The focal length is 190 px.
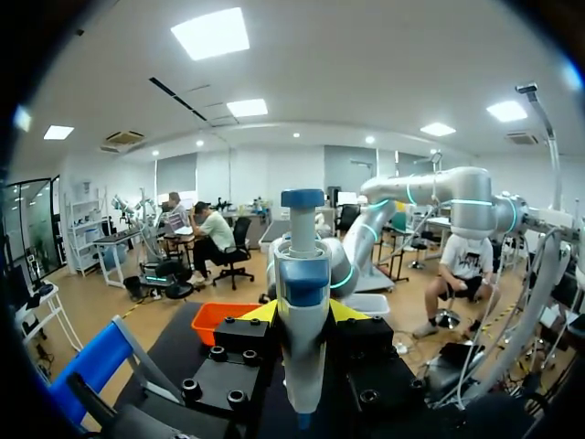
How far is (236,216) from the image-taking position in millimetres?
3962

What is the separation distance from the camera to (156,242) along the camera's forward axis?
2356 millimetres

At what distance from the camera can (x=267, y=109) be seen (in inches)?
109.51

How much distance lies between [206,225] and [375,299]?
2105 millimetres

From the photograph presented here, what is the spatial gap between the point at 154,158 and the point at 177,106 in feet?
11.705

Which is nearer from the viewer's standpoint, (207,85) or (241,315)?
(241,315)

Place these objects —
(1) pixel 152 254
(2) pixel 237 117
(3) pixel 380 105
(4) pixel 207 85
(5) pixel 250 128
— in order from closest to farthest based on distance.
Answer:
(4) pixel 207 85 → (1) pixel 152 254 → (3) pixel 380 105 → (2) pixel 237 117 → (5) pixel 250 128

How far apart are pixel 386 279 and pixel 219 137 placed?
14.069ft

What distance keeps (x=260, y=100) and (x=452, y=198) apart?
9.174ft

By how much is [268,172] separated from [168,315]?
14.154 ft

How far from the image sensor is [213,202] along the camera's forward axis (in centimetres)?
513.2

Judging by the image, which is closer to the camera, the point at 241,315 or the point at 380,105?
the point at 241,315

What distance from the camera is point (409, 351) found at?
1187mm

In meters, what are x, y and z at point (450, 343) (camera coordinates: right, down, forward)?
(0.807, 0.624, 0.677)

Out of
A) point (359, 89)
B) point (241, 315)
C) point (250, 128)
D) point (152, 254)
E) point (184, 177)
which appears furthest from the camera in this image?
point (184, 177)

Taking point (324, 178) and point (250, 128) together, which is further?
point (324, 178)

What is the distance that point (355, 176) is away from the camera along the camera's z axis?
5.411 meters

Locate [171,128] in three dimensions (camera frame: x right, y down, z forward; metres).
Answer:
(-2.523, -1.943, 2.767)

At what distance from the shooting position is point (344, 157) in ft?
17.323

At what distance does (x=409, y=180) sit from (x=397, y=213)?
2.199 meters

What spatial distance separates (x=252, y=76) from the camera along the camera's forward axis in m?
1.708

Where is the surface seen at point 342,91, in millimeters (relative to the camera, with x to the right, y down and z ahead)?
(572, -1914, 2185)

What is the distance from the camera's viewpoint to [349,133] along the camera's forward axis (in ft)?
12.711
